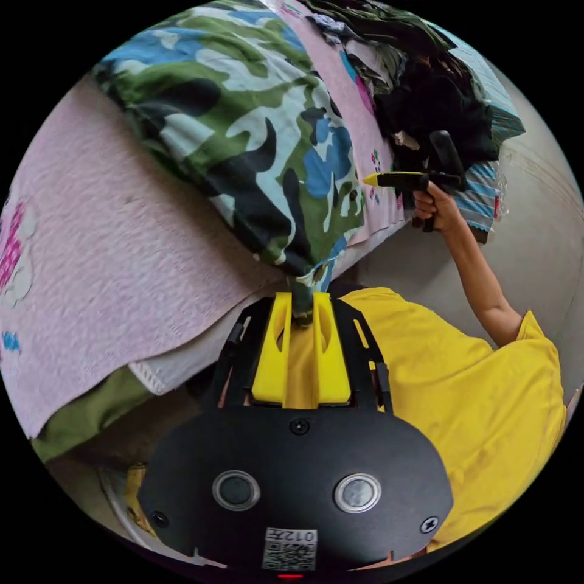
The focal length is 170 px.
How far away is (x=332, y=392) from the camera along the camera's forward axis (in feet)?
0.206

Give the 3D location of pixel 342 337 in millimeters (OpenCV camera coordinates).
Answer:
(25, 22, 86)

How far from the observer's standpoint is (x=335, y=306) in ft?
0.349

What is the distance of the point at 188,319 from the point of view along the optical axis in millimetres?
126

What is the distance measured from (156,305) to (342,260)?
0.301 metres

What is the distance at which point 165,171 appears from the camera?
7.6cm

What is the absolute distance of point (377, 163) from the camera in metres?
0.353

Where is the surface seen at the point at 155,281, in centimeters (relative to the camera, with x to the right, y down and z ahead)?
(-10.1, -1.1, 9.9)

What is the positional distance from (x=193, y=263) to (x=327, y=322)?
108 mm

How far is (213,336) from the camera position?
0.503 feet

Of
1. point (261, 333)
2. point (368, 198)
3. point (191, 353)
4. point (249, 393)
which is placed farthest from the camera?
point (368, 198)

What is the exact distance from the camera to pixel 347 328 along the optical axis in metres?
0.091

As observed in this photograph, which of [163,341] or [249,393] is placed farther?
[163,341]

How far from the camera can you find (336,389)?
0.064m

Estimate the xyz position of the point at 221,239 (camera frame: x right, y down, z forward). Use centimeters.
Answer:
(-6.1, -4.7, 12.9)

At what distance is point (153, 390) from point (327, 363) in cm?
17.4

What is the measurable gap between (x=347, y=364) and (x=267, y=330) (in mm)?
44

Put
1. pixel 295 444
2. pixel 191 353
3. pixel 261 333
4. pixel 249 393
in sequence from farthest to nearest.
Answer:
pixel 191 353 → pixel 261 333 → pixel 249 393 → pixel 295 444

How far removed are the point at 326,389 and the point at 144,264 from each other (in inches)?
5.32

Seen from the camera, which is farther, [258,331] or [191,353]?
[191,353]

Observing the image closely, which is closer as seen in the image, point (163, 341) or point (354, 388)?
point (354, 388)

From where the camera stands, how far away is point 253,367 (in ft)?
0.234
